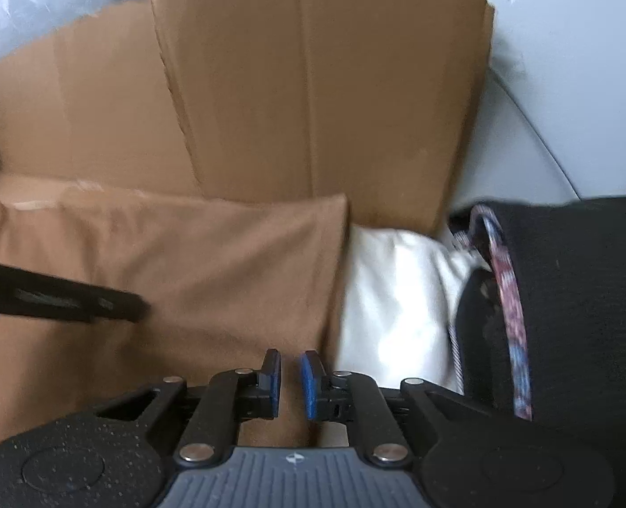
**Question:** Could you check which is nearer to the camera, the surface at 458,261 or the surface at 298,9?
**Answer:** The surface at 298,9.

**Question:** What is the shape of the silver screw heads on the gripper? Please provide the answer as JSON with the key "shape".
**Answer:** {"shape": "round"}

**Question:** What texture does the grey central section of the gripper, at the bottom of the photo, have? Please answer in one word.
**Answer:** Ridged

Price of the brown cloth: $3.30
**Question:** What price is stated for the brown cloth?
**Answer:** The stated price of the brown cloth is $3.30.

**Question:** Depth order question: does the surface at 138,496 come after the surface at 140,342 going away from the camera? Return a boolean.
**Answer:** False

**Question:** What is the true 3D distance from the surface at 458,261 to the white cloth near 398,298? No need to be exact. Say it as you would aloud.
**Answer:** Seven centimetres.

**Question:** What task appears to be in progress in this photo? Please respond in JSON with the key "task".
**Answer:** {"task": "handling pieces of fabric with a gripper"}

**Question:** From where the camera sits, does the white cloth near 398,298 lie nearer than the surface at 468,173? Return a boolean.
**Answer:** True

